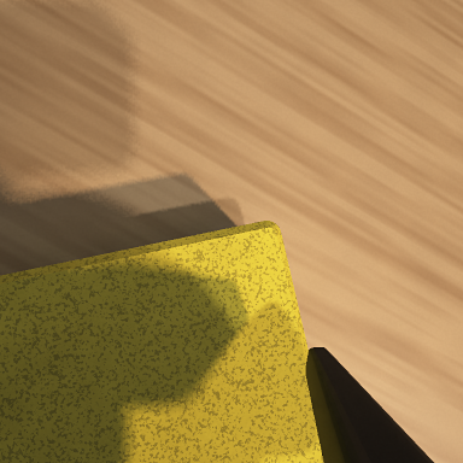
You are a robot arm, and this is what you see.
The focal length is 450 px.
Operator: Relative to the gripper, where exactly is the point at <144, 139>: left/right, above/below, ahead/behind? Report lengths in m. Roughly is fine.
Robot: 0.01 m left, 0.02 m up and 0.08 m forward to get there.
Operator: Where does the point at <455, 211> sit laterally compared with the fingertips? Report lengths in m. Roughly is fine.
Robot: Should be 0.10 m right.
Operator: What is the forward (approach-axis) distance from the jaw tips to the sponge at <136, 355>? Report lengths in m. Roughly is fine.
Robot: Around 0.01 m to go.
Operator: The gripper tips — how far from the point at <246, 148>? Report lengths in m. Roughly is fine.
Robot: About 0.08 m.
